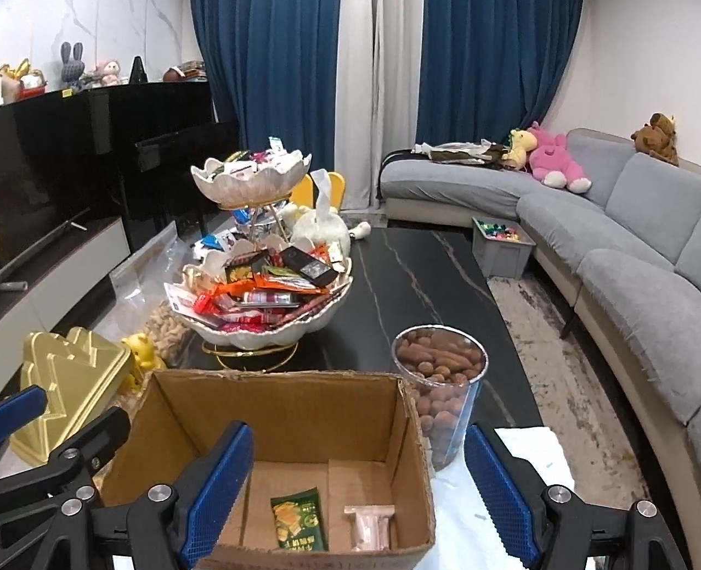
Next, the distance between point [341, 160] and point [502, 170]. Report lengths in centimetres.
About 111.7 cm.
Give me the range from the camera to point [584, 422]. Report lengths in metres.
About 0.799 m.
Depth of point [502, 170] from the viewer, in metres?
About 1.886 m.
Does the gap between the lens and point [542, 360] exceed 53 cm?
Yes.
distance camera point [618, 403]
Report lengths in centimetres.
About 84.3 cm.
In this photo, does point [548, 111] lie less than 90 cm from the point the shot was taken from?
No.
